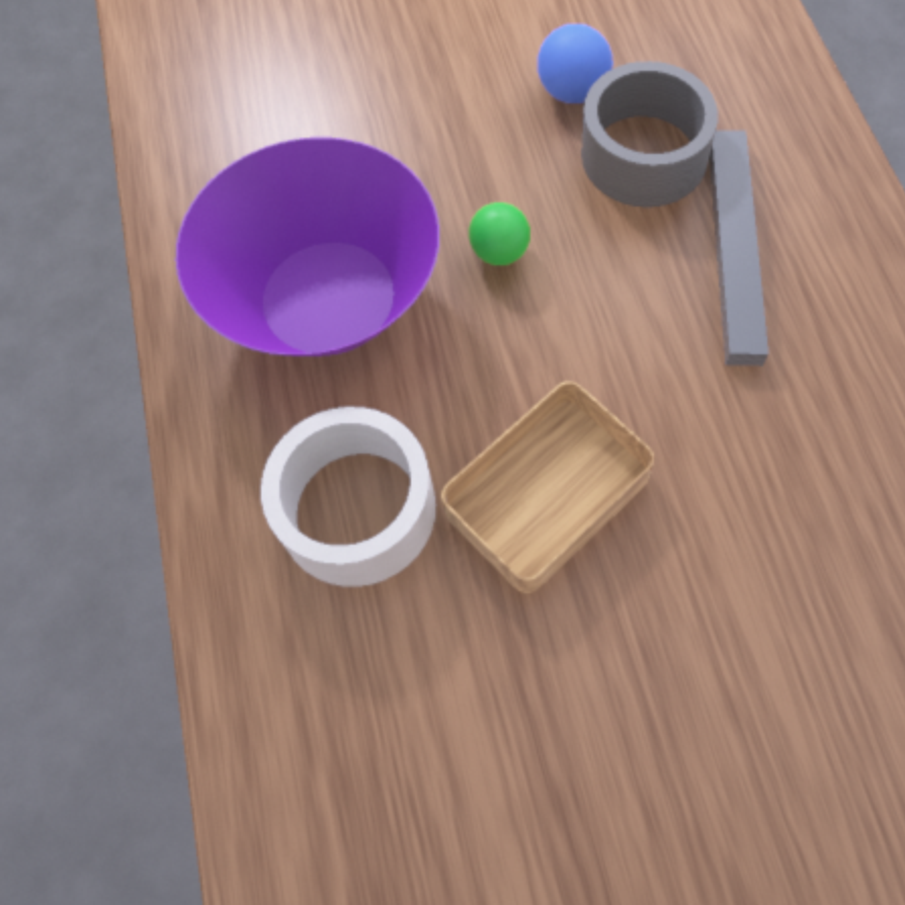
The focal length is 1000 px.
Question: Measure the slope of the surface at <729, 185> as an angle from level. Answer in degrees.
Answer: ~0°

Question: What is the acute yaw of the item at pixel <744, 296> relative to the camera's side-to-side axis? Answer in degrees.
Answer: ~87°

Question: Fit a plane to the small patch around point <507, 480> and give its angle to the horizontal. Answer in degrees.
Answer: ~0°

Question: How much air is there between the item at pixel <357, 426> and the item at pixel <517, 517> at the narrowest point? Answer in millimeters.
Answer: ~6mm

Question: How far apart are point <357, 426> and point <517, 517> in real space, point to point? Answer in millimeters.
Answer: ~113mm

